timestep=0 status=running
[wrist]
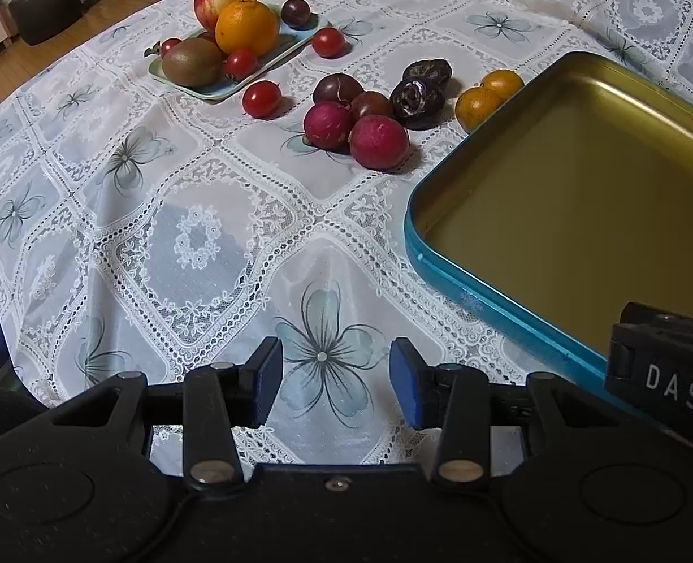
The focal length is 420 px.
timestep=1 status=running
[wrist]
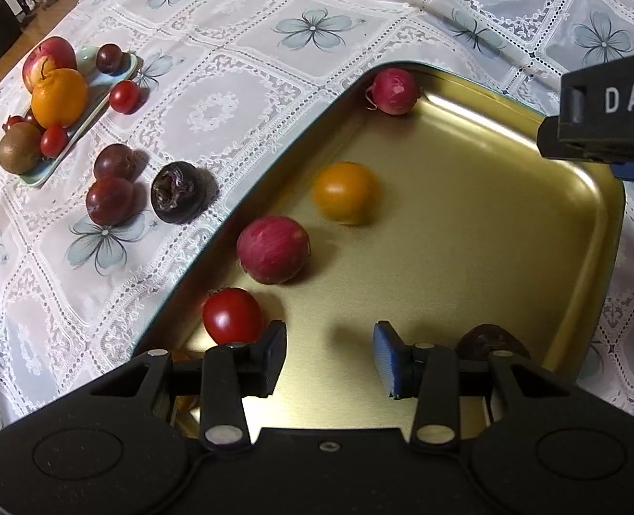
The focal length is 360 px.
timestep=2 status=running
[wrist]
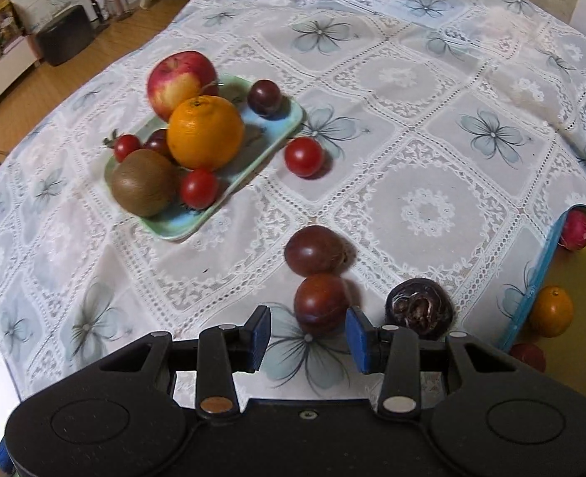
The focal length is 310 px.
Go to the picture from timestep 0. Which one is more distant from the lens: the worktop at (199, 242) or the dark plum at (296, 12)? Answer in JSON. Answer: {"value": "dark plum"}
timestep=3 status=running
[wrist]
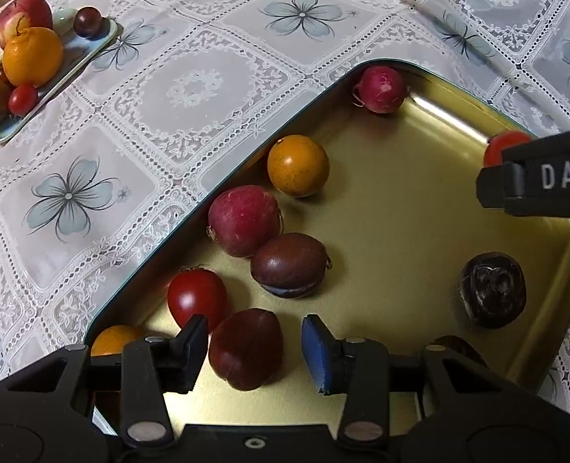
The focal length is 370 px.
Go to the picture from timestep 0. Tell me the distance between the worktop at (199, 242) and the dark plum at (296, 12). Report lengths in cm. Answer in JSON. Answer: {"value_cm": 32}
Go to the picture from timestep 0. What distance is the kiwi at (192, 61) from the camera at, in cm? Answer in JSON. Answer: {"value_cm": 36}
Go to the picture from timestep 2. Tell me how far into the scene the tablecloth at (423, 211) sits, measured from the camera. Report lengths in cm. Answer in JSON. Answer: {"value_cm": 23}
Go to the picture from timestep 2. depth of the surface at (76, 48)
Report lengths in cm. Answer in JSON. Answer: {"value_cm": 138}
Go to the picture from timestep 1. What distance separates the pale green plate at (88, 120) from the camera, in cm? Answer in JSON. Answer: {"value_cm": 30}
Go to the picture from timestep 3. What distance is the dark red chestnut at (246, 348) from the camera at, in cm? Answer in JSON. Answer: {"value_cm": 17}
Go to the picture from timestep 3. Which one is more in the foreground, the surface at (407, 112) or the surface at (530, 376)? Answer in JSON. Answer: {"value": "surface at (530, 376)"}
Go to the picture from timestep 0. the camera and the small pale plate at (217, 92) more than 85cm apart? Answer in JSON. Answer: {"value": false}
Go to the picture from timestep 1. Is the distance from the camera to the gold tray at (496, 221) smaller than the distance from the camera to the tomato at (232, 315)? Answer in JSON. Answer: {"value": false}
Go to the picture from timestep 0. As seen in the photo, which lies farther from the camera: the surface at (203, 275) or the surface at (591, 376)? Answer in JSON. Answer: {"value": "surface at (203, 275)"}
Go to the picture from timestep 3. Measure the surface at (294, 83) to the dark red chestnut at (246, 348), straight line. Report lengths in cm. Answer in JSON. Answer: {"value_cm": 21}
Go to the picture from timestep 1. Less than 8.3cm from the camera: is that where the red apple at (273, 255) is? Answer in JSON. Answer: {"value": false}
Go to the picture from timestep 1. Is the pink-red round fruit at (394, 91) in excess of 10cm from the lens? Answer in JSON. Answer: {"value": true}
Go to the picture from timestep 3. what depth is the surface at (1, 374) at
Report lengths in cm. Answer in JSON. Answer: {"value_cm": 21}
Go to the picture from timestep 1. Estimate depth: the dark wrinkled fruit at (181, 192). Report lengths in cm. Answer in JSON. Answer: {"value_cm": 23}
